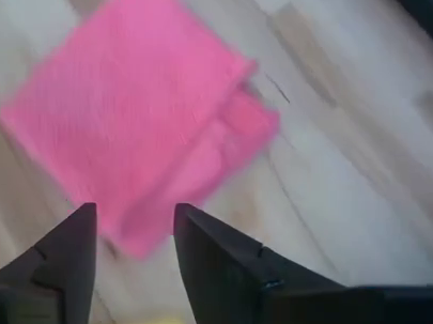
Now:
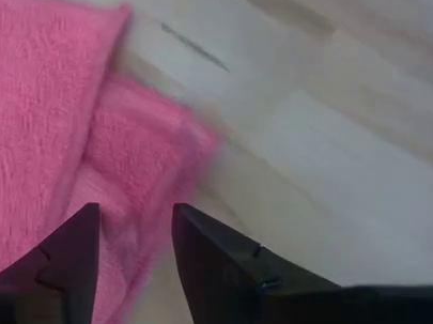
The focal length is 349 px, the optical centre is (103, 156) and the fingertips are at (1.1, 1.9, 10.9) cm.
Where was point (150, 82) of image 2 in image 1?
[256, 98]
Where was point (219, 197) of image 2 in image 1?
[273, 162]
